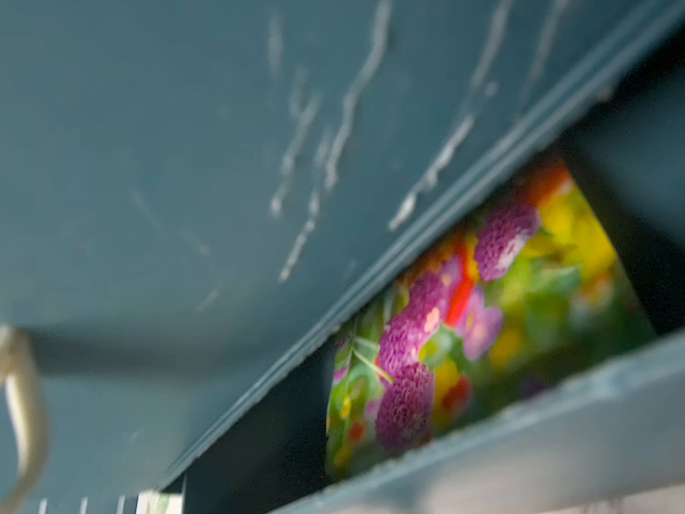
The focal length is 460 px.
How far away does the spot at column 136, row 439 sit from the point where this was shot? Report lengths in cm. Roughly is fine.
11 centimetres, roughly.
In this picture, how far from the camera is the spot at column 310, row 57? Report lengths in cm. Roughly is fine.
5 centimetres or so.
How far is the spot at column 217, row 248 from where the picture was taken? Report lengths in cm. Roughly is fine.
That's 6 centimetres.
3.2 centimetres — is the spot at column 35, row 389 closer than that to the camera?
no
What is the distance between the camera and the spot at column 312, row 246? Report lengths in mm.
I'd estimate 65 millimetres.
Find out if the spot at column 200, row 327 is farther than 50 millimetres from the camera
yes
